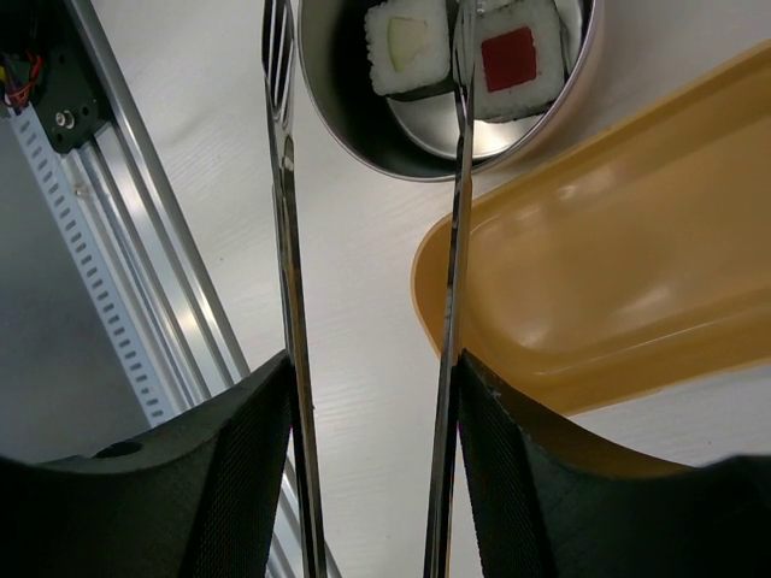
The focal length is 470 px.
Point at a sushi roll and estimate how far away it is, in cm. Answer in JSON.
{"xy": [521, 66], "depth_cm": 19.0}
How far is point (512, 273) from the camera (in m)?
0.239
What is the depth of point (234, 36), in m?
0.280
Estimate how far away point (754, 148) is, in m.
0.184
